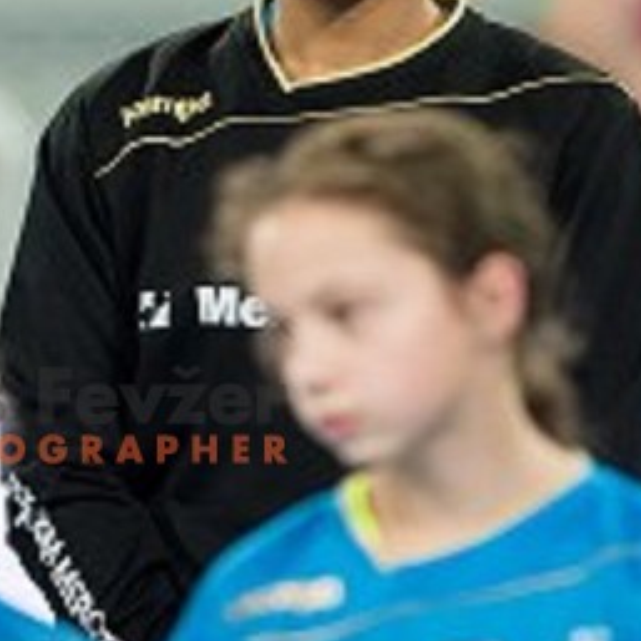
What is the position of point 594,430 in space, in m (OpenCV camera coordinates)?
(0.19, 0.07, 5.41)

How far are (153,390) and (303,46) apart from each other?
0.85 ft

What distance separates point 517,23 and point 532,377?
27 centimetres

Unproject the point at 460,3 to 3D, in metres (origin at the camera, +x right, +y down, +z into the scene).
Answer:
(0.10, -0.22, 5.49)

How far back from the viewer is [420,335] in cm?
536

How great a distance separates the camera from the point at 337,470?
5414 millimetres

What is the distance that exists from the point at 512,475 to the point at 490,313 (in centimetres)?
11

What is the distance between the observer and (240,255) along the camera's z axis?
17.8ft

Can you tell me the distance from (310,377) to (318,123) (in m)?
0.18

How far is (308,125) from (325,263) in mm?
113

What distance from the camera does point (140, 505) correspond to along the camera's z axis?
18.0ft

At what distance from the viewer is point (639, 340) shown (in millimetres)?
5433

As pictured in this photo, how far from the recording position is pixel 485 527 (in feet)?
17.7

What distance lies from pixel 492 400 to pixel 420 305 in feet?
0.29

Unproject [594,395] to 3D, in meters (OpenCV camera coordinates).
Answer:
(0.19, 0.05, 5.41)

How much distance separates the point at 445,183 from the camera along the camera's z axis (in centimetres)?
538

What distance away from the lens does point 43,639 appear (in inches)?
218

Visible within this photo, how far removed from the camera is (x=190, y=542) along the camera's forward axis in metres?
5.46
